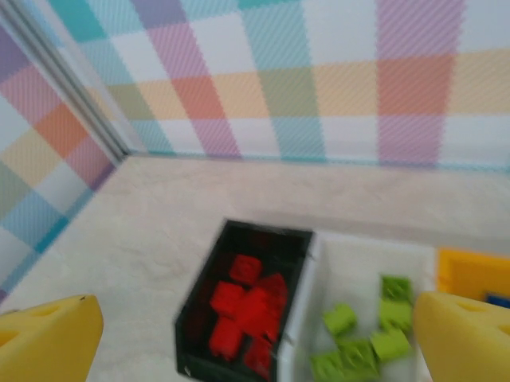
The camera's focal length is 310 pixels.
1. Does the lime green lego near 390,344 measure under 1 centimeter across? True or false?
false
2. which way does the black bin near 279,247 need to move to get to the lime green lego near 390,344? left or right?
right
3. Given that the red lego near 247,268 won't move, must the lime green lego near 390,344 go left or right to reach it?
left
4. So in this shot, is the white bin near 344,267 right or left of the red lego near 247,268?
right
5. Down or up in the picture: which way must the red lego near 247,268 go to end up at the lime green lego near 390,344?
down
6. In screen terms, is the lime green lego near 390,344 up or down from the black bin near 279,247?
down
7. To reach the lime green lego near 390,344, which vertical direction in the picture must the white bin near 344,267 travel?
down
